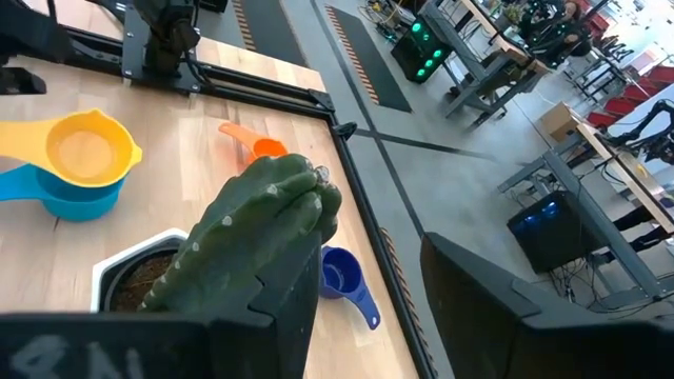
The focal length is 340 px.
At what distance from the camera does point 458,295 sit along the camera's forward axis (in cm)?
8.1

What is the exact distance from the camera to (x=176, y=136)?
1.869ft

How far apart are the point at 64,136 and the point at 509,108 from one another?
5490mm

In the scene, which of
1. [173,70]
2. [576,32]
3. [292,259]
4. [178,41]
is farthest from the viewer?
[576,32]

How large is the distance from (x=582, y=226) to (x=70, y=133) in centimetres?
301.2

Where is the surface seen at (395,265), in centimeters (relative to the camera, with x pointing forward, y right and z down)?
(64.2, 11.2, 14.7)

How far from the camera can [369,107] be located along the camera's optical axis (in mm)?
2812

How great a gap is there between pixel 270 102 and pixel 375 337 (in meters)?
0.506

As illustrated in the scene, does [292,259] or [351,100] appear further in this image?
[351,100]

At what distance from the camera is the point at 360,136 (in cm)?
249.3

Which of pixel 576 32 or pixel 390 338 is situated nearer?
pixel 390 338

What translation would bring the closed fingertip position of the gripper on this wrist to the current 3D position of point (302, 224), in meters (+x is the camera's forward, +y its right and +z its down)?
(0.053, -0.026, -0.001)

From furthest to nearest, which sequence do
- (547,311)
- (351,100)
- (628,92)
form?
(628,92), (351,100), (547,311)

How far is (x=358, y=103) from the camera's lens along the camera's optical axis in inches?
108.31

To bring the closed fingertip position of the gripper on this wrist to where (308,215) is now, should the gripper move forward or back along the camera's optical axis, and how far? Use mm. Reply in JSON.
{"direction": "forward", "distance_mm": 53}

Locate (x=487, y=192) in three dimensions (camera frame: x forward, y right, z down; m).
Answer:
(3.059, 1.359, 0.037)

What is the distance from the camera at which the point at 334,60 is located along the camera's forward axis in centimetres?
295.6

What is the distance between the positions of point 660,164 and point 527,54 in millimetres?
1430

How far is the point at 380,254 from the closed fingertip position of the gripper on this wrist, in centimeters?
55.1

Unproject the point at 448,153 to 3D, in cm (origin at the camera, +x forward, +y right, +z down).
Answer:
(310.1, 101.9, -31.8)

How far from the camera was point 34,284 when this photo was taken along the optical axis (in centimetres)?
36.1

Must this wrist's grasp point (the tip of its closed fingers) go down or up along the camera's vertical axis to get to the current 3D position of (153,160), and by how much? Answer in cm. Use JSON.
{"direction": "up", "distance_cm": 6.1}

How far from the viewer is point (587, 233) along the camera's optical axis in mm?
2481

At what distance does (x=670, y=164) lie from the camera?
2684 millimetres

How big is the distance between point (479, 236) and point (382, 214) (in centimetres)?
93.3

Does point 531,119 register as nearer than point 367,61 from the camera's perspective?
No

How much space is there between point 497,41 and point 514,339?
3.663 metres
